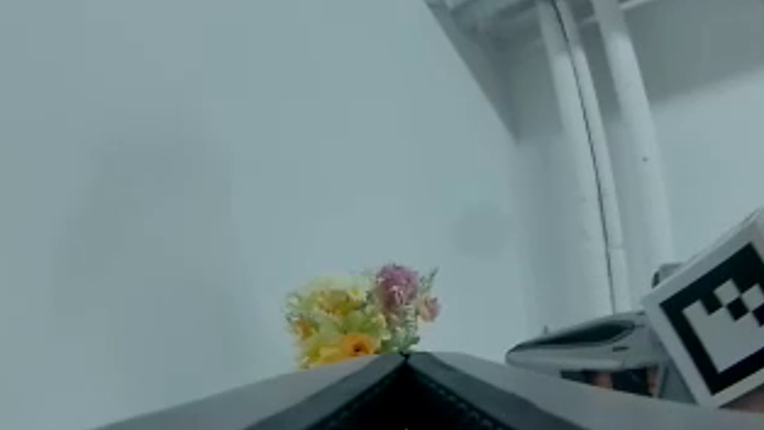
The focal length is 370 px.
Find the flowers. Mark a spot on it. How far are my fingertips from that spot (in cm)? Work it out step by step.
Where the fingertips would meet: pixel (424, 346), depth ≈ 11.0 cm
Flowers: pixel (364, 316), depth ≈ 45.3 cm
Ahead = object depth - fingertip depth = 45.3 - 11.0 = 34.3 cm
Right of the fingertips ≈ -5.2 cm
Down from the fingertips ≈ 12.6 cm
Total distance = √(ahead² + right² + down²) = √(34.3² + (-5.2)² + 12.6²) = 36.9 cm
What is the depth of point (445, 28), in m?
1.226
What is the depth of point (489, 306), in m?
1.080
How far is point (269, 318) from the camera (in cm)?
60.0
